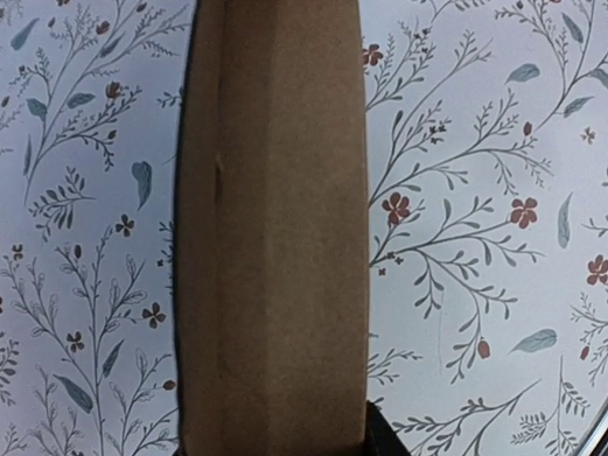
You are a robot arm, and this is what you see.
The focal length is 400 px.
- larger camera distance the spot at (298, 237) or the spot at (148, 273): spot at (148, 273)
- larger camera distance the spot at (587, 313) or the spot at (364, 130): spot at (587, 313)
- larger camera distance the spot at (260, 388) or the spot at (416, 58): spot at (416, 58)
